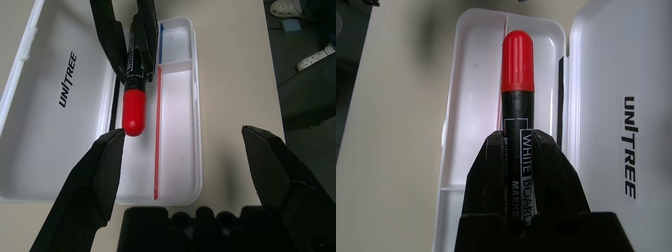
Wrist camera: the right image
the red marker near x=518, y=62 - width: 16 mm
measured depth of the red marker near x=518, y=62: 110 mm
